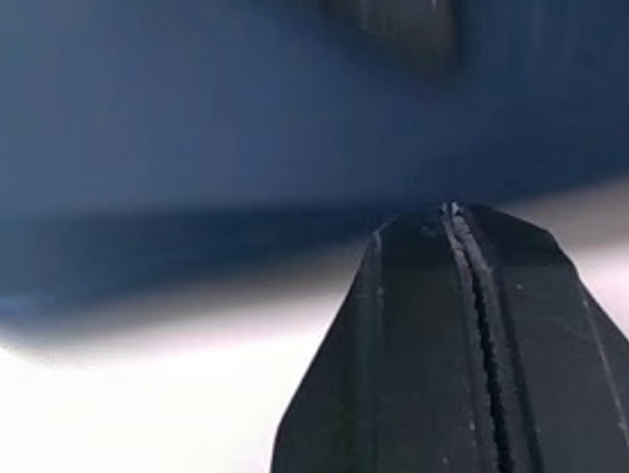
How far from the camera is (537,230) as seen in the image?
0.274 ft

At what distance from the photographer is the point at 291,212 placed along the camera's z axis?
0.10 meters

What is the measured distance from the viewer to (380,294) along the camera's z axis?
73mm

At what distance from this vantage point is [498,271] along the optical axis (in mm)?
76

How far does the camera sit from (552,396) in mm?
64

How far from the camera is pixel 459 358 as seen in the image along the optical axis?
0.07 meters

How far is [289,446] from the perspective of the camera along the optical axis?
64 millimetres

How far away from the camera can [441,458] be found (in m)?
0.06

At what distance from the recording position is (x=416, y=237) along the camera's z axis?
0.271ft
